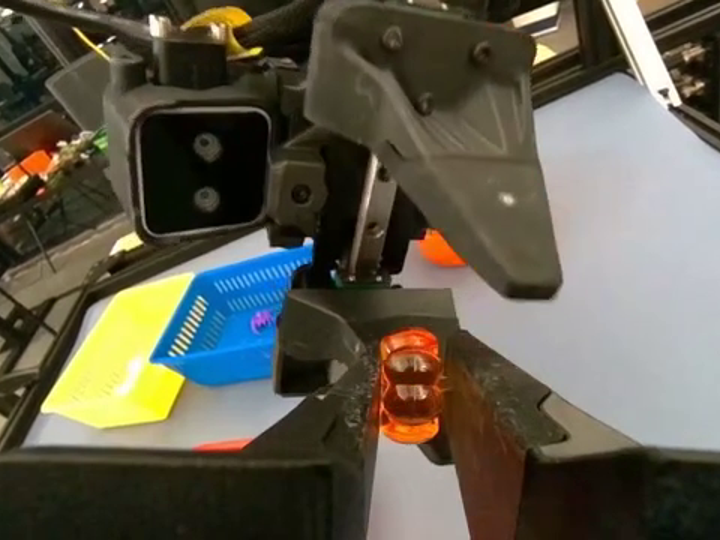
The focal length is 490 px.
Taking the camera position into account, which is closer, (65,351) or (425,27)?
(425,27)

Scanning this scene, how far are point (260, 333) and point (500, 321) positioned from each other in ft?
0.75

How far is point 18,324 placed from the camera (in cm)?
282.3

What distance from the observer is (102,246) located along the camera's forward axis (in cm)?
325.4

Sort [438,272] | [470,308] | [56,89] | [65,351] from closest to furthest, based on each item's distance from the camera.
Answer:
[470,308] → [438,272] → [65,351] → [56,89]

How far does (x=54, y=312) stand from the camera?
2854mm

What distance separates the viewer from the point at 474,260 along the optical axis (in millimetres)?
92

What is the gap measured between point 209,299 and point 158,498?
0.48 metres

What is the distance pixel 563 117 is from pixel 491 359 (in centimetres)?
50.9

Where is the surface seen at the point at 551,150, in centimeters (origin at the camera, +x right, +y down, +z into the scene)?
(19.2, -12.0, 49.1)

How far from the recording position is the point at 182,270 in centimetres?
64.2

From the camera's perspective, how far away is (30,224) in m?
3.50

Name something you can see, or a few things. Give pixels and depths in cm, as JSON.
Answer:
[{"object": "upright orange trinket", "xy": [411, 386], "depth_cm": 9.3}]

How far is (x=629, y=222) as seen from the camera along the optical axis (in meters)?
0.38

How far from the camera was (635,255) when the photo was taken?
1.171ft

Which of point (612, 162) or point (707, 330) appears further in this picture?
point (612, 162)

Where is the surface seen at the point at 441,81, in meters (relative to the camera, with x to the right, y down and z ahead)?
(0.021, -0.048, 0.124)

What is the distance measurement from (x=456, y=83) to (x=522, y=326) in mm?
263
